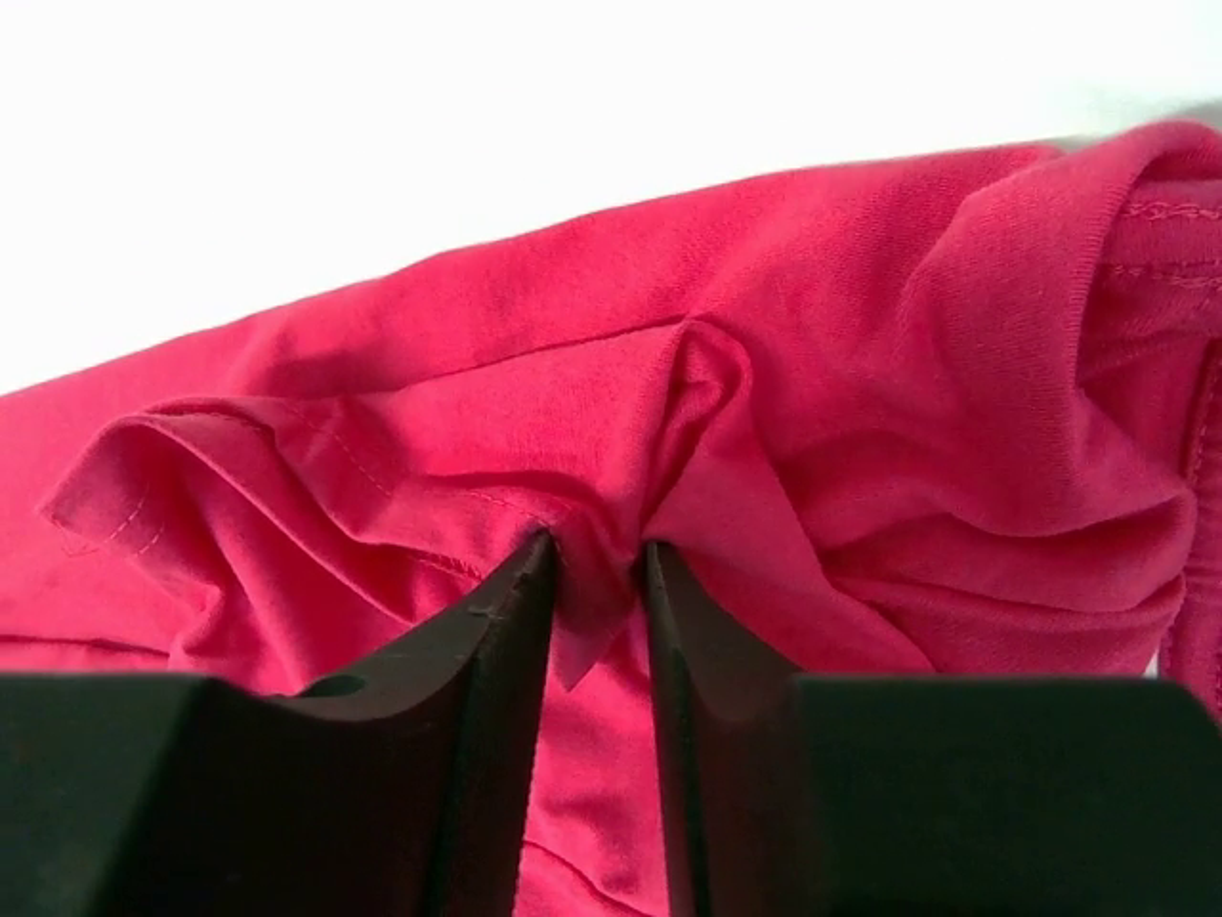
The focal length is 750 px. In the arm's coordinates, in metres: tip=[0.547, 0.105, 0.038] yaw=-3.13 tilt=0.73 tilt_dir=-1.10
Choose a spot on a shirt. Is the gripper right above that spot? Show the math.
Shirt: at (858, 344)
Spot straight below the gripper: (598, 549)
Offset right in the picture ~ 0.046 m
Offset up in the picture ~ 0.041 m
Picture right, in the arm's axes = (cos(yaw), sin(yaw)) = (cos(-3.13), sin(-3.13)) = (-1.000, -0.012)
Picture up, in the arm's axes = (-sin(yaw), cos(yaw)) = (0.012, -1.000)
Move = offset right * picture right + offset up * picture up = 0.046 * (-1.000, -0.012) + 0.041 * (0.012, -1.000) = (-0.046, -0.042) m
Goal = tip + move = (0.547, 0.105) + (-0.046, -0.042) = (0.501, 0.063) m
Distance to move = sqrt((-0.046)**2 + (-0.042)**2) = 0.062 m
Lined up (within 0.02 m)? 0.062 >= 0.02, so no
